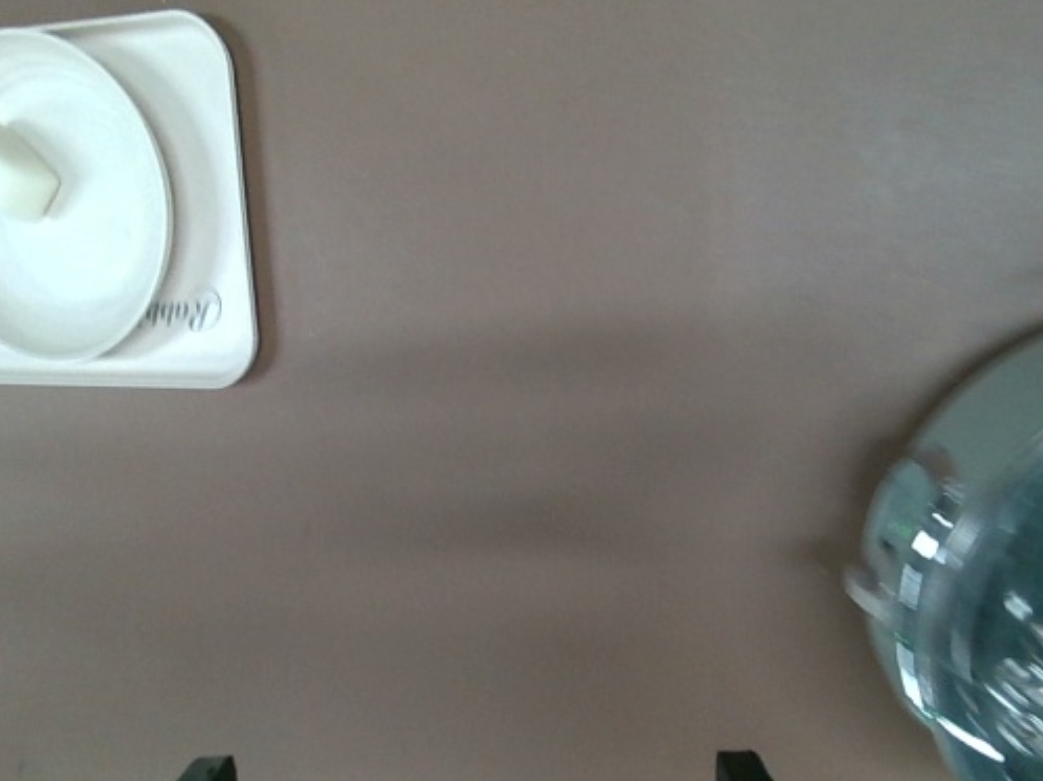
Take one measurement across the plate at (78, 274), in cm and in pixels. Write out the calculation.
Real size ≈ 20.1 cm
Edges: (39, 32), (39, 356)
Size in the image = 356 − 32 = 324 px
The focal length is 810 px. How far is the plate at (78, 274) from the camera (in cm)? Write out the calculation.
Distance from the camera = focal length × real size ÷ size in the image = 810 × 20.1 ÷ 324 = 50.3 cm
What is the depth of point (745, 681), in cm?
48.1
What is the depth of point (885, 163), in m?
0.394
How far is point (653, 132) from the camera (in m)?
0.420
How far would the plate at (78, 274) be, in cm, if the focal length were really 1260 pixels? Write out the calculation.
Distance from the camera = focal length × real size ÷ size in the image = 1260 × 20.1 ÷ 324 = 78.2 cm
